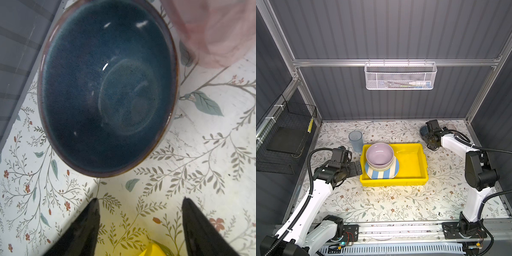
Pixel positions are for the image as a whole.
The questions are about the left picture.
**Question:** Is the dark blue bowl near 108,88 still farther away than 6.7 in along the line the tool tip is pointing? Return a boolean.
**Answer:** False

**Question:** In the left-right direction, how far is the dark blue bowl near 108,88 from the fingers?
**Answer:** Left by 4.1 cm.

